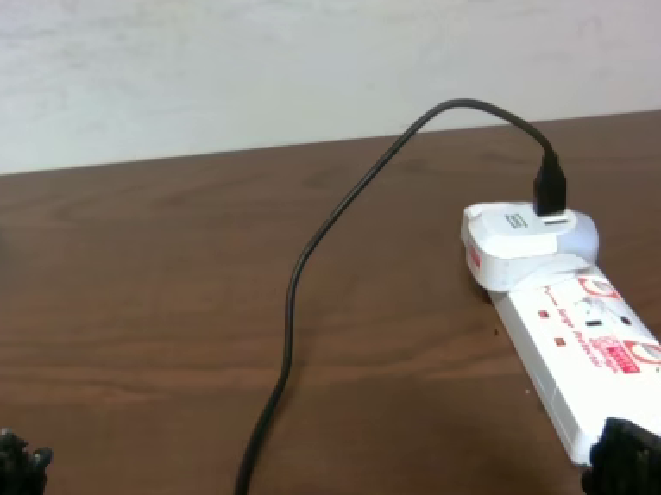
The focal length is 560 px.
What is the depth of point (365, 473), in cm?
26.6
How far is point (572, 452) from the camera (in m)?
0.26
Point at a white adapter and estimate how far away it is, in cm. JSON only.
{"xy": [606, 375], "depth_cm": 26.5}
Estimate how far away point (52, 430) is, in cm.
30.8
